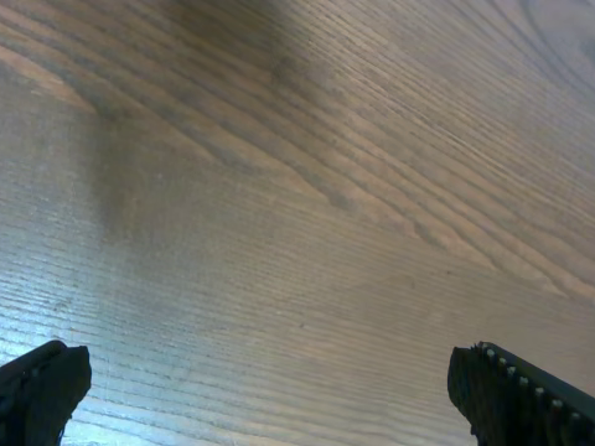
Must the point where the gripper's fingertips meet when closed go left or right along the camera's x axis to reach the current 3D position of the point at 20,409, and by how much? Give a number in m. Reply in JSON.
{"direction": "left", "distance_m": 0.046}

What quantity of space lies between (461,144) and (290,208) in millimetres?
168

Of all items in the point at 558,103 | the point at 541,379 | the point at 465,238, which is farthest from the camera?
the point at 558,103

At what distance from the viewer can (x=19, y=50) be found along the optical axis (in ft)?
0.67

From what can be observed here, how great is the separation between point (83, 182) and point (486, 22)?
1.148 feet

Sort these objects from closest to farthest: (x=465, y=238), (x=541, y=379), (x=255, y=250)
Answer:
(x=541, y=379)
(x=255, y=250)
(x=465, y=238)

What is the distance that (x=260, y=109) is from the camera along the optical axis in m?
0.27

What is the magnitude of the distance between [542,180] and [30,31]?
0.42 m

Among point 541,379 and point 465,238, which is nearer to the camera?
point 541,379

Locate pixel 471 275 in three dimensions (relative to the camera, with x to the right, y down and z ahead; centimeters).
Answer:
(14.9, 4.5, 35.6)

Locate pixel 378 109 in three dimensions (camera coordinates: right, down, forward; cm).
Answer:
(6.1, -8.6, 30.9)

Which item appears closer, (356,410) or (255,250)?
(255,250)

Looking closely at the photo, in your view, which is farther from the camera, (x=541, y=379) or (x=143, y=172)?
(x=143, y=172)

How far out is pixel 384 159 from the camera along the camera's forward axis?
312 mm

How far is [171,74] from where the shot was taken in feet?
0.79

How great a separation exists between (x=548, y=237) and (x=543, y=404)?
1.251ft

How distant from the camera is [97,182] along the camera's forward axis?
22.4cm

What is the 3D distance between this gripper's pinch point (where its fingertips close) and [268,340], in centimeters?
18.5

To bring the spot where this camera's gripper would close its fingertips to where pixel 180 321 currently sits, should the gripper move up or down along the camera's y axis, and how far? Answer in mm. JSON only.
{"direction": "down", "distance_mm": 28}

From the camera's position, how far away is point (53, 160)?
214mm

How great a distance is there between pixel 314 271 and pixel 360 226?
5.0 cm

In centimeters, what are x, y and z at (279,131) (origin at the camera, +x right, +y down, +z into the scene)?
(-1.3, -6.2, 27.3)

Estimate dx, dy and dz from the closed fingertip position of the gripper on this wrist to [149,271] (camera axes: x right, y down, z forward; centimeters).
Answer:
(-8.2, -0.4, 14.3)

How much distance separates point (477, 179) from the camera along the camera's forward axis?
0.36 m

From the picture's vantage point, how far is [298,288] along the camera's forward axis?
0.927 feet

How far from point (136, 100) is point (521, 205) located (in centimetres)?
34.0

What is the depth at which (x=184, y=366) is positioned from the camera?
248 mm
